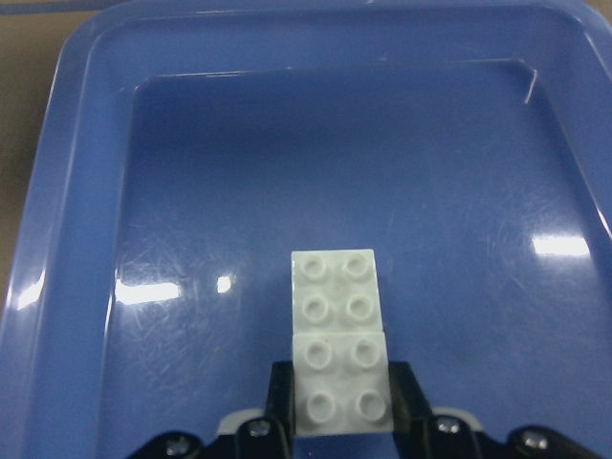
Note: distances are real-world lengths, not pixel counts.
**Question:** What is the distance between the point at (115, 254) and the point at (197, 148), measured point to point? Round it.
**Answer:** 0.06 m

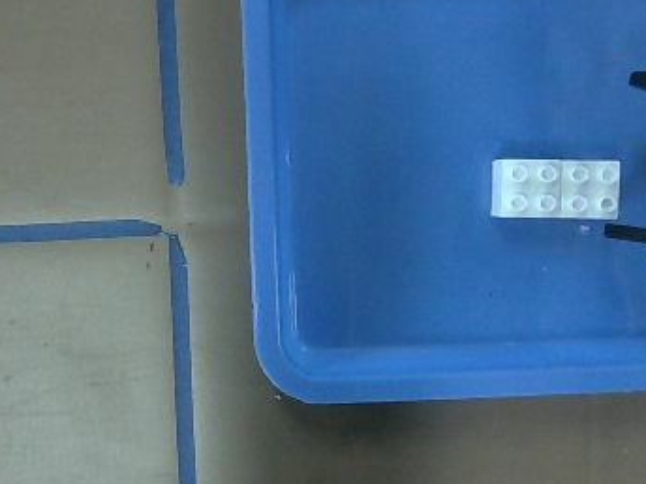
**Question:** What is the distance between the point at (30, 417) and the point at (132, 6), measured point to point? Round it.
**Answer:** 0.24 m

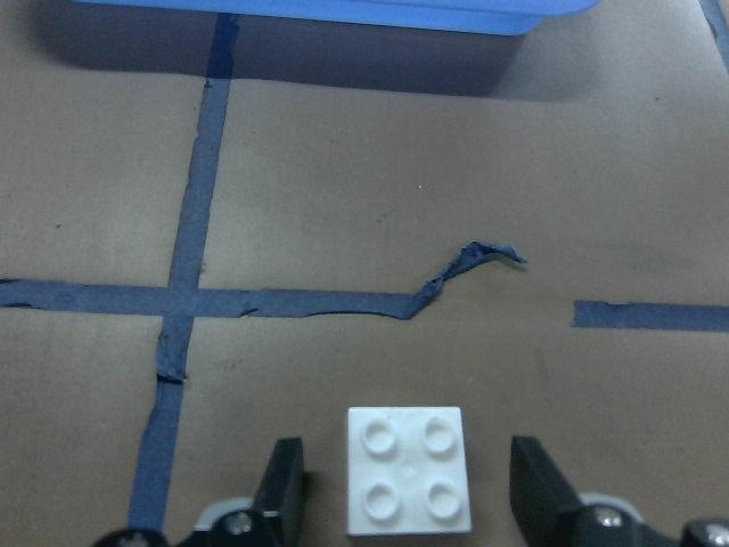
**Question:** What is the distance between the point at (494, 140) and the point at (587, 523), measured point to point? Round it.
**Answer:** 0.15 m

